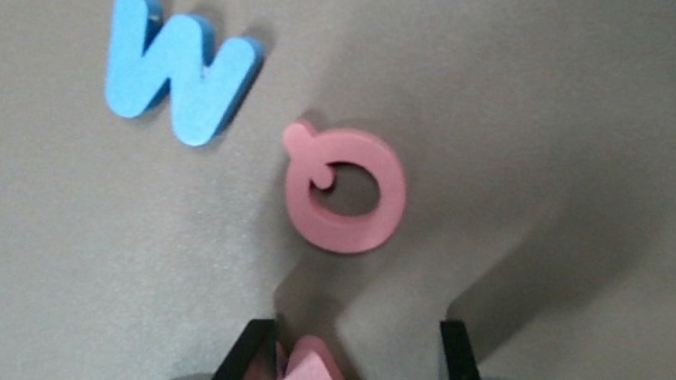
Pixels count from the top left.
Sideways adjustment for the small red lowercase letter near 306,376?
I'd say 0.5 in to the left.
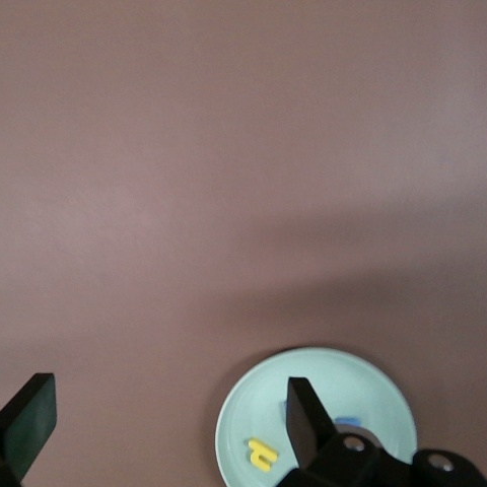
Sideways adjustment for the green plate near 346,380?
I'd say 6.5 in to the right.
